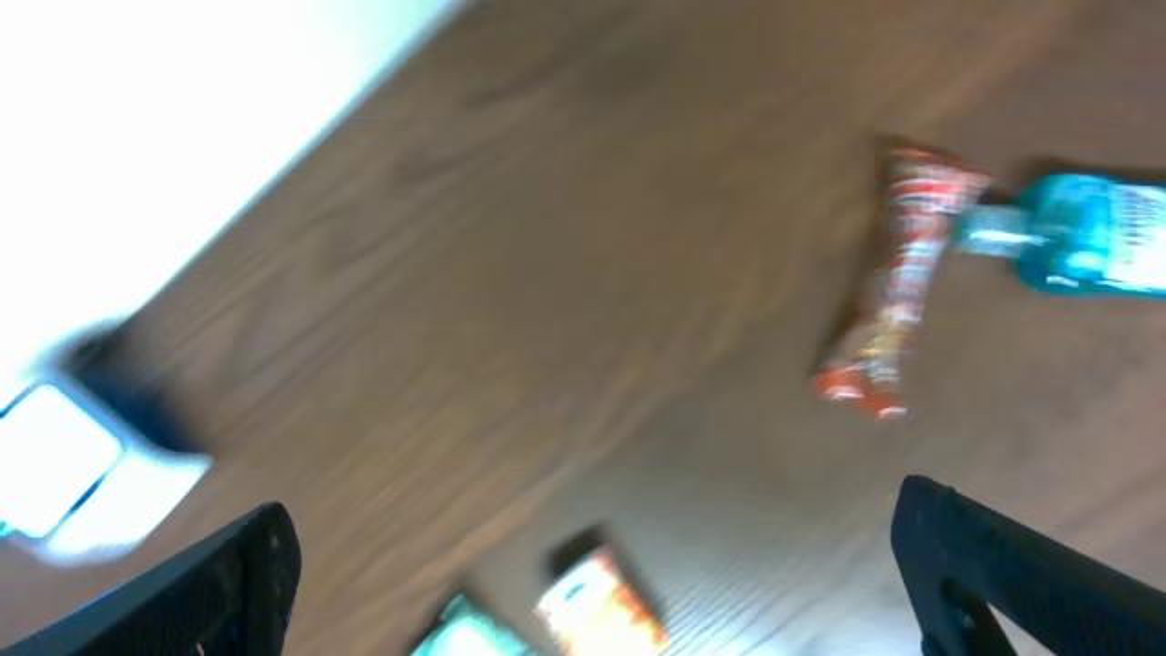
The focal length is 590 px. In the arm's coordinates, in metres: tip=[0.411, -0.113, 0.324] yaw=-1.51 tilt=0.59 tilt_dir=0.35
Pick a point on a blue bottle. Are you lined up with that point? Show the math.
Blue bottle: at (1079, 234)
Going straight down, the gripper lands at: (668, 438)
Gap right in the picture ≈ 0.247 m
Gap up in the picture ≈ 0.125 m
Picture right, in the arm's axes = (cos(yaw), sin(yaw)) = (cos(-1.51), sin(-1.51)) = (0.061, -0.998)
Picture up, in the arm's axes = (-sin(yaw), cos(yaw)) = (0.998, 0.061)
Move = gap right × picture right + gap up × picture up = 0.247 × (0.061, -0.998) + 0.125 × (0.998, 0.061) = (0.140, -0.239) m
Goal = tip + move = (0.411, -0.113) + (0.140, -0.239) = (0.551, -0.352) m
Length of the move = √(0.140² + (-0.239)²) = 0.277 m
Lined up (within 0.02 m)? 0.277 ≥ 0.02, so no
